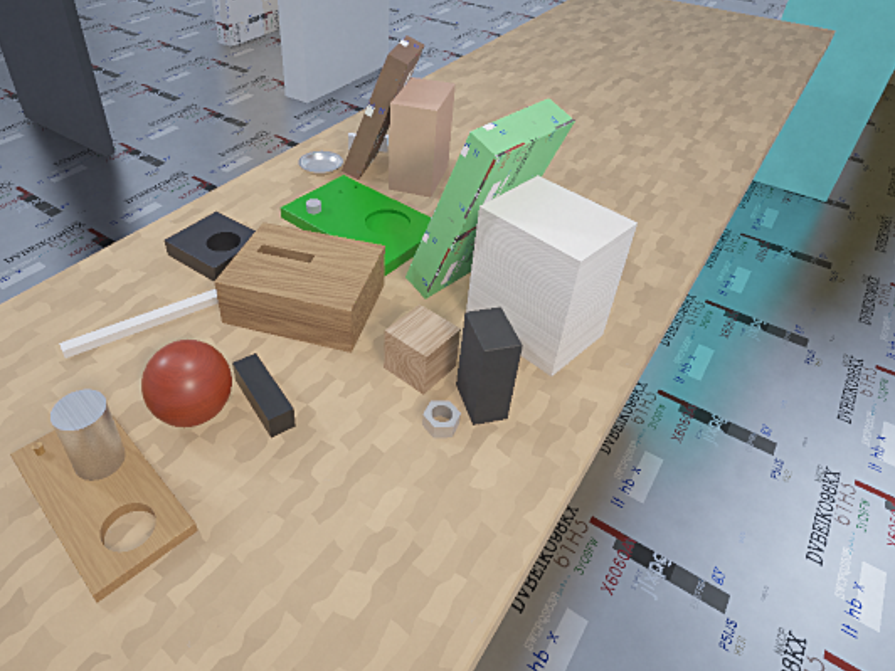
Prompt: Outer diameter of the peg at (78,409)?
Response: Around 4 centimeters

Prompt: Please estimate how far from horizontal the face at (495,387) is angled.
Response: Around 90 deg

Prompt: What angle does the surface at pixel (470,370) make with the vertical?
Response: Around 0 deg

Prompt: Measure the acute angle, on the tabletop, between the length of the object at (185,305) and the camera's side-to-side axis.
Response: Around 37 deg

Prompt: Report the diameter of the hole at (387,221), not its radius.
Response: Around 5 centimeters

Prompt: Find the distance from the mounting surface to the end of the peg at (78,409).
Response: Around 6 centimeters

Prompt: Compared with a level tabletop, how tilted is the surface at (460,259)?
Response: Around 71 deg

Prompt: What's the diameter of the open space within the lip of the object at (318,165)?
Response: Around 5 centimeters

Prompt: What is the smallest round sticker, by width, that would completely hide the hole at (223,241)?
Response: Around 4 centimeters

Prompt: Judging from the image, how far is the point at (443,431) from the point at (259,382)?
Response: Around 15 centimeters

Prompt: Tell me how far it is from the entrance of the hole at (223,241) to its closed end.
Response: Around 2 centimeters

